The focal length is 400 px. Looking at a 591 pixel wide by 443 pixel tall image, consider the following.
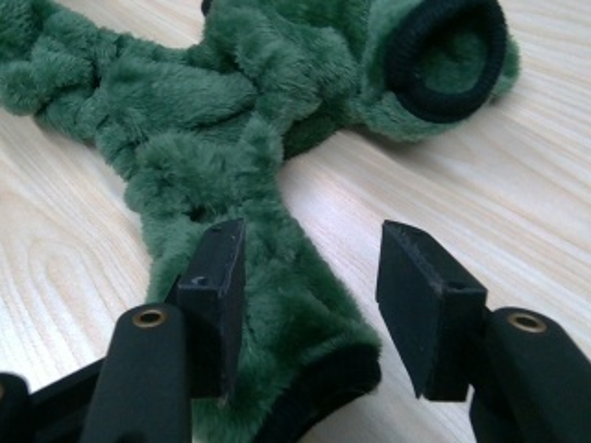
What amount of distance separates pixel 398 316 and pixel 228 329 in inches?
1.45

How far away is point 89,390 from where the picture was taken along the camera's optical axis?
6.2cm

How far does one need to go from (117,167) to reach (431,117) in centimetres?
12.9

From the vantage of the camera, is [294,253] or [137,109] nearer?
[294,253]

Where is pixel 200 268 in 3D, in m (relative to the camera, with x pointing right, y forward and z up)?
(-0.018, 0.077, -0.009)

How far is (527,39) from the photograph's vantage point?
0.777 feet

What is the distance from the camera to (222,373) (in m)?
0.073

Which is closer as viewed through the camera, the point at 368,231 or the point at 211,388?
the point at 211,388

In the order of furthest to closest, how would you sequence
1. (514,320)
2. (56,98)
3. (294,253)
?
(56,98) → (294,253) → (514,320)

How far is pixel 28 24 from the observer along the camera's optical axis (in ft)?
0.576

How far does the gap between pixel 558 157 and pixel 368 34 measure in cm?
10.6

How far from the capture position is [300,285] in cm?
12.9

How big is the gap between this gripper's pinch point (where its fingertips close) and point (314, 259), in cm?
2.7

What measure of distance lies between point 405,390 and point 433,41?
0.126 m

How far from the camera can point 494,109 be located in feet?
0.672

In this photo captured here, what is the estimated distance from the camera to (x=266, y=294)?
0.126 m

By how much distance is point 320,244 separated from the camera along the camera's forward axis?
0.164 metres

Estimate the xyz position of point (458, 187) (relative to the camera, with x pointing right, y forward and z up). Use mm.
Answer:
(71, 178, 15)

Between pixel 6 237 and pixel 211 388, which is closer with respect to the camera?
pixel 211 388

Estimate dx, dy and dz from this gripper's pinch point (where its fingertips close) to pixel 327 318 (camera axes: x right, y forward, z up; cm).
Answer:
(0.7, 0.7, -2.2)

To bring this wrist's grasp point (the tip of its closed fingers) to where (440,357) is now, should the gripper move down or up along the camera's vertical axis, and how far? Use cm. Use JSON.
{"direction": "down", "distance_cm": 1.8}

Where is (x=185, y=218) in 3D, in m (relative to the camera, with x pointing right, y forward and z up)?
(-0.042, 0.150, 0.001)

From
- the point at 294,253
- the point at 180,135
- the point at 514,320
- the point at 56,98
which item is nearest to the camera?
the point at 514,320

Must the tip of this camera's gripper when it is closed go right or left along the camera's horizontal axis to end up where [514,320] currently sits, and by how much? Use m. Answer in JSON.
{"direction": "right", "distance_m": 0.033}

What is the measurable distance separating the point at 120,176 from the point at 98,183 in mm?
24

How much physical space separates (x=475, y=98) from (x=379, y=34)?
0.041m

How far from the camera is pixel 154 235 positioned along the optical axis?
0.148 m
